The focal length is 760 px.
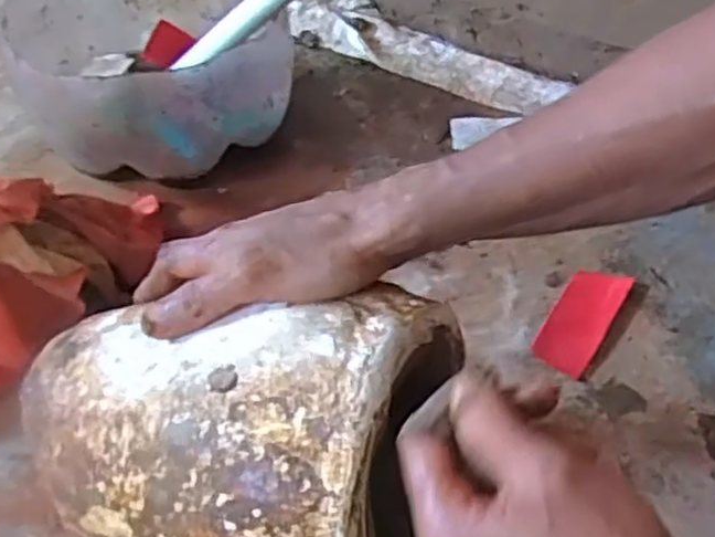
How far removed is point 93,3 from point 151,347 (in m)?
0.497

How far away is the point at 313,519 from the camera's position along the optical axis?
323mm

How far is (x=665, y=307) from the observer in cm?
57.8

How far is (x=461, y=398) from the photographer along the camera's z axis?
296 millimetres

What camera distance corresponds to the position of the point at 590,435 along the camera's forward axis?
509 millimetres

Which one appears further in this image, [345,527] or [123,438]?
[123,438]

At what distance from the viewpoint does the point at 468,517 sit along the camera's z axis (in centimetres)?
28.8

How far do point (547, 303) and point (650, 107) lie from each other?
0.285 metres

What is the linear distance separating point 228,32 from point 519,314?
347 millimetres

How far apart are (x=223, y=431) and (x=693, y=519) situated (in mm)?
308

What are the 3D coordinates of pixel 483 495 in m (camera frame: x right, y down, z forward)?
(0.049, 0.087, 0.292)

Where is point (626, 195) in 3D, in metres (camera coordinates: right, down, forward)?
(0.125, -0.034, 0.341)

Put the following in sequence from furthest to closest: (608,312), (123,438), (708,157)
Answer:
(608,312), (123,438), (708,157)

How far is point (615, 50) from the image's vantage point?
72.4cm

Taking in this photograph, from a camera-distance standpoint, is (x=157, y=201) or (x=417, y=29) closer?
(x=157, y=201)

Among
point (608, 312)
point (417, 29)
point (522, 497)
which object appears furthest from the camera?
point (417, 29)

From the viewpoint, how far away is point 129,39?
79.8 centimetres

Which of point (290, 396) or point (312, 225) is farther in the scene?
point (312, 225)

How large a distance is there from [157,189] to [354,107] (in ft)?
0.700

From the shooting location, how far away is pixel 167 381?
371 mm

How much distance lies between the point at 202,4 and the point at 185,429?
571 millimetres

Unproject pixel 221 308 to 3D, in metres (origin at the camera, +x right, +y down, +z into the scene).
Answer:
(-0.066, 0.019, 0.381)

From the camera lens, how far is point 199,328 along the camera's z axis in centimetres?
38.5
